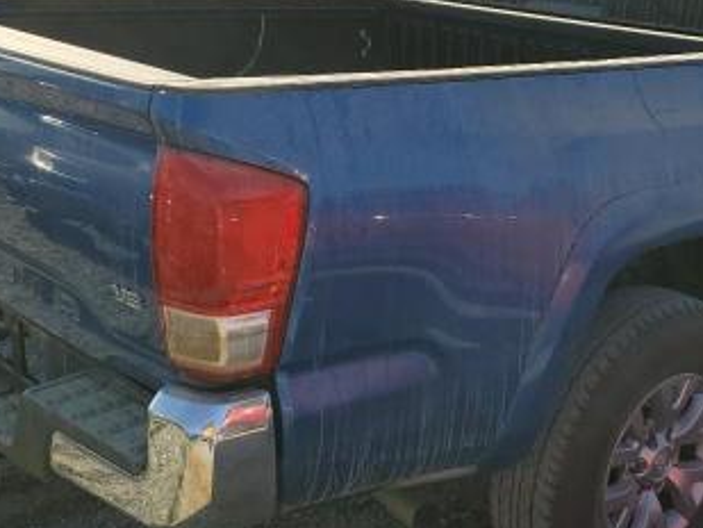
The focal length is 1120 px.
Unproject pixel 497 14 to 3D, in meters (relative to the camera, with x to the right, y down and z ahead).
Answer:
(0.48, -0.82, 3.61)

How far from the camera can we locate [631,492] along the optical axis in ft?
8.87

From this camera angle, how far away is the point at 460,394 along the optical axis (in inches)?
88.4

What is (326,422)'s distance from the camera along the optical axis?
208 centimetres

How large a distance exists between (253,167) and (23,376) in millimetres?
1062

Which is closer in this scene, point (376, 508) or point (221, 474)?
point (221, 474)

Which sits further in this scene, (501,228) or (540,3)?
(540,3)

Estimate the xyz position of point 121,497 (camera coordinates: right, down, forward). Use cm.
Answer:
(-42, 43, 218)

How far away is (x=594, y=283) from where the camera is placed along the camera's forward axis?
2407 millimetres

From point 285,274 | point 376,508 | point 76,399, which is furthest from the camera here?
point 376,508

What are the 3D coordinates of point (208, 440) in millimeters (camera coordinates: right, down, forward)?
(-240, 300, 1974)

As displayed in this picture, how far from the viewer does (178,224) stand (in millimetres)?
1946

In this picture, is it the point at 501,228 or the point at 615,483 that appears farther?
the point at 615,483

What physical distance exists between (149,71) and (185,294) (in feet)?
1.36

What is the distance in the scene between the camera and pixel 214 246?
1.92 metres

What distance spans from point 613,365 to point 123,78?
4.08 feet

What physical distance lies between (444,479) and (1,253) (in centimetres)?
108

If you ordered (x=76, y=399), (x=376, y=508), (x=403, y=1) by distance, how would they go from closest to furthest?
(x=76, y=399) < (x=376, y=508) < (x=403, y=1)

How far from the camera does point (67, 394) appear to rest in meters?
2.35

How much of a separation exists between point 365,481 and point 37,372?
0.87 metres

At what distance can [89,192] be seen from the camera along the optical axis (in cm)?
214

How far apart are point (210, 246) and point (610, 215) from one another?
3.02 feet

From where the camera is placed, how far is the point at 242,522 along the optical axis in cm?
209
